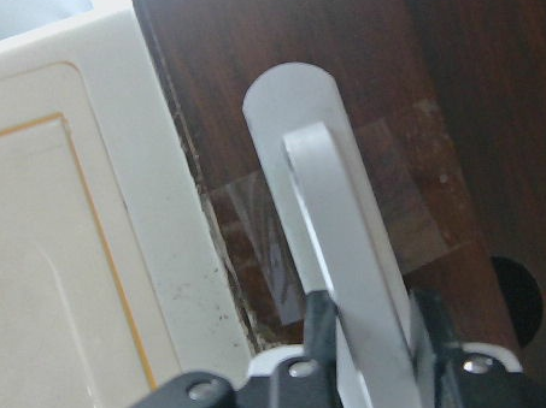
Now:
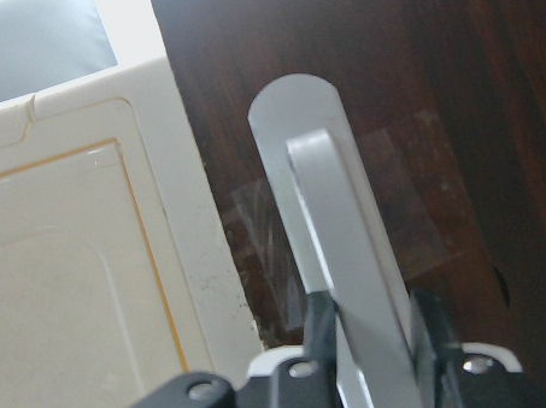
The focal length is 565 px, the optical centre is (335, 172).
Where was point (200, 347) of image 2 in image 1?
[172, 367]
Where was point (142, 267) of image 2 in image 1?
[100, 273]
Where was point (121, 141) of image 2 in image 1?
[67, 117]
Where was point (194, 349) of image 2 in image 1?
[165, 369]
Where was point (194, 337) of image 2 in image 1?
[165, 355]
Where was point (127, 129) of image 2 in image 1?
[75, 102]
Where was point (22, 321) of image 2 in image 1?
out of view
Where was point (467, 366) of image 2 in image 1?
on the gripper
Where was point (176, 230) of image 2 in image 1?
[140, 227]
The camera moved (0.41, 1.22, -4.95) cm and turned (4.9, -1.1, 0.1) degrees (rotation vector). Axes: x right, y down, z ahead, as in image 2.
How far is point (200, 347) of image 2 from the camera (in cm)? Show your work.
Match in image 1: (172, 367)
Lens distortion: small
With the camera's turn undone = (172, 367) rotated by (-4.9, 1.1, -0.1) degrees = (179, 422)
Parallax in y = 422 - 347 = 75 px
Pixels from centre = 422 - 172 = 250 px
Depth = (focal length × move down - pixels from centre × move ahead) / parallax = (565 × 1.22 - 250 × (-4.95)) / 75 = (689.3 - (-1237.5)) / 75 = 1926.8 / 75 = 25.7 cm
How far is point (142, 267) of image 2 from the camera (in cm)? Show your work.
Match in image 1: (100, 273)
Lens distortion: small
With the camera's turn undone = (100, 273) rotated by (-4.9, 1.1, -0.1) degrees = (108, 323)
Parallax in y = 323 - 267 = 56 px
Pixels from centre = 323 - 172 = 151 px
Depth = (focal length × move down - pixels from centre × move ahead) / parallax = (565 × 1.22 - 151 × (-4.95)) / 56 = (689.3 - (-747.45)) / 56 = 1436.75 / 56 = 25.7 cm
